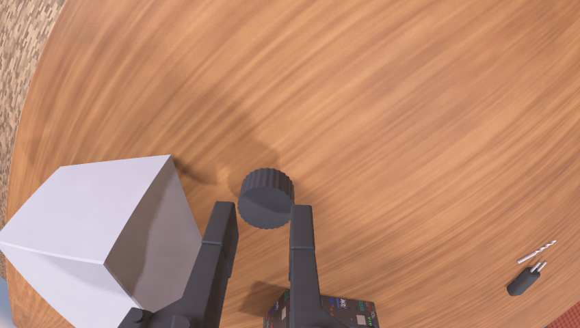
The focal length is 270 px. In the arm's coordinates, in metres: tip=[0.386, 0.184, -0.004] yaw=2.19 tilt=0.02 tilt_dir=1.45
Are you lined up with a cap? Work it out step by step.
Cap: at (266, 199)
Spot straight below the gripper: (265, 201)
Gap right in the picture ~ 0.001 m
Gap up in the picture ~ 0.001 m
Picture right, in the arm's axes = (cos(yaw), sin(yaw)) = (cos(2.19), sin(2.19)) = (-0.580, 0.814)
Picture up, in the arm's axes = (-sin(yaw), cos(yaw)) = (-0.814, -0.580)
Move = gap right * picture right + gap up * picture up = 0.001 * (-0.580, 0.814) + 0.001 * (-0.814, -0.580) = (-0.001, 0.000) m
New position = tip + move = (0.386, 0.184) + (-0.001, 0.000) = (0.385, 0.184) m
Length of the move = sqrt((-0.001)**2 + 0.000**2) = 0.001 m
Lined up (within 0.02 m)? 0.001 < 0.02, so yes
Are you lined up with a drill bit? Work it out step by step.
Drill bit: at (535, 252)
Spot straight below the gripper: (265, 201)
Gap right in the picture ~ 0.282 m
Gap up in the picture ~ -0.092 m
Picture right, in the arm's axes = (cos(yaw), sin(yaw)) = (cos(2.19), sin(2.19)) = (-0.580, 0.814)
Picture up, in the arm's axes = (-sin(yaw), cos(yaw)) = (-0.814, -0.580)
Move = gap right * picture right + gap up * picture up = 0.282 * (-0.580, 0.814) + (-0.092) * (-0.814, -0.580) = (-0.089, 0.283) m
New position = tip + move = (0.386, 0.184) + (-0.089, 0.283) = (0.297, 0.467) m
Length of the move = sqrt((-0.089)**2 + 0.283**2) = 0.297 m
Lined up (within 0.02 m)? 0.297 >= 0.02, so no
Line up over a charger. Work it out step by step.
Charger: at (525, 279)
Spot straight below the gripper: (265, 201)
Gap right in the picture ~ 0.289 m
Gap up in the picture ~ -0.130 m
Picture right, in the arm's axes = (cos(yaw), sin(yaw)) = (cos(2.19), sin(2.19)) = (-0.580, 0.814)
Picture up, in the arm's axes = (-sin(yaw), cos(yaw)) = (-0.814, -0.580)
Move = gap right * picture right + gap up * picture up = 0.289 * (-0.580, 0.814) + (-0.130) * (-0.814, -0.580) = (-0.062, 0.311) m
New position = tip + move = (0.386, 0.184) + (-0.062, 0.311) = (0.324, 0.495) m
Length of the move = sqrt((-0.062)**2 + 0.311**2) = 0.317 m
Lined up before the move (within 0.02 m)? 0.317 >= 0.02, so no
